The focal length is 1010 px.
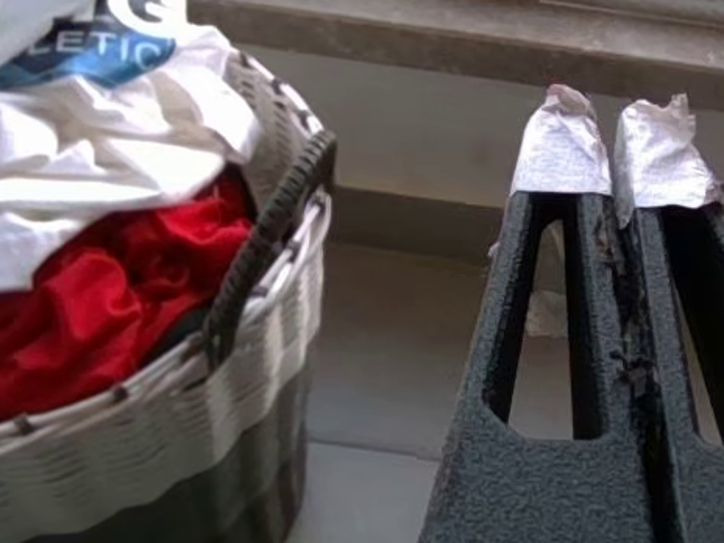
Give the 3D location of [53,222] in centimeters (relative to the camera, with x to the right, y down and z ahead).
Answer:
(-14.7, -2.6, 52.5)

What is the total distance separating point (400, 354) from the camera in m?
0.958

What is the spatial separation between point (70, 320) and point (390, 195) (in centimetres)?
51.9

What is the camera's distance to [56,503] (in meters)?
0.555

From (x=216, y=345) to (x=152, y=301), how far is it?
5.6 centimetres

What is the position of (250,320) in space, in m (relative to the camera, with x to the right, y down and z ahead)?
(-0.054, 0.024, 0.538)

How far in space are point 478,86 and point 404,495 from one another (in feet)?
1.171

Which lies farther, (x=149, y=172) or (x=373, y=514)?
(x=373, y=514)

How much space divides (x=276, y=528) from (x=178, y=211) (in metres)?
0.293

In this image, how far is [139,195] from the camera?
0.548 metres

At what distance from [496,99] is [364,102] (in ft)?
0.403

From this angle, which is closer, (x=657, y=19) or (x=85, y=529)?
(x=85, y=529)

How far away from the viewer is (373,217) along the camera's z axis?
39.95 inches

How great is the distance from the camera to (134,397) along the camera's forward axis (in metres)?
0.509

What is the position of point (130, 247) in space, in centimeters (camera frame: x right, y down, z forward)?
(-11.8, -1.4, 55.6)

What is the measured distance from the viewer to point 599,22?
0.871 metres

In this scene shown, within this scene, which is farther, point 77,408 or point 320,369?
point 320,369

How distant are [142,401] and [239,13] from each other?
0.466 metres

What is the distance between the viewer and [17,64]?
21.98 inches

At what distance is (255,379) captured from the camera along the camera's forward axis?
1.933ft

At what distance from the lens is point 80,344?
0.511 m
